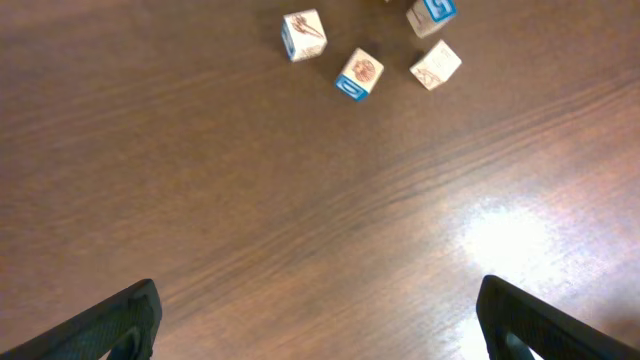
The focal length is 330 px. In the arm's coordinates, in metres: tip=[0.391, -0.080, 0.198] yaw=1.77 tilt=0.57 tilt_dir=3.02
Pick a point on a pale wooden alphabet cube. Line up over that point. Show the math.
Pale wooden alphabet cube: at (434, 69)
Where the gripper would land: (273, 236)
Gap right in the picture: about 0.148 m
Gap up in the picture: about 0.160 m
Picture right, in the arm's axes = (cos(yaw), sin(yaw)) = (cos(1.77), sin(1.77)) = (-0.198, 0.980)
Picture up, in the arm's axes = (-sin(yaw), cos(yaw)) = (-0.980, -0.198)
Move = gap right * picture right + gap up * picture up = 0.148 * (-0.198, 0.980) + 0.160 * (-0.980, -0.198) = (-0.186, 0.113) m
Goal = tip + move = (0.391, -0.080) + (-0.186, 0.113) = (0.205, 0.033) m
Length of the move = sqrt((-0.186)^2 + 0.113^2) = 0.218 m
Lined up already (within 0.02 m)? 0.218 >= 0.02, so no
